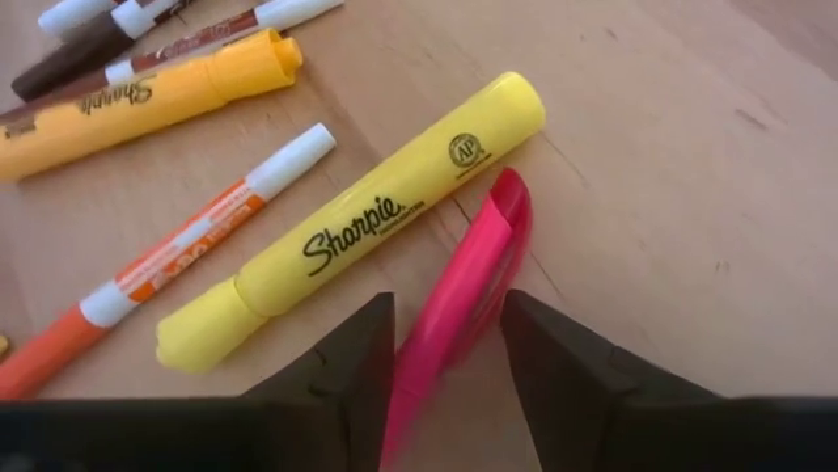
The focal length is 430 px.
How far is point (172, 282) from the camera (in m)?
0.131
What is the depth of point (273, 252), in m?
0.115
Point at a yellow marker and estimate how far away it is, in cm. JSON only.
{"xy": [368, 216], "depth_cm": 10.8}
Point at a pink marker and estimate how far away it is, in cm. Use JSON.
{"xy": [465, 281], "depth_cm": 10.2}
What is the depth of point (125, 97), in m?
0.139
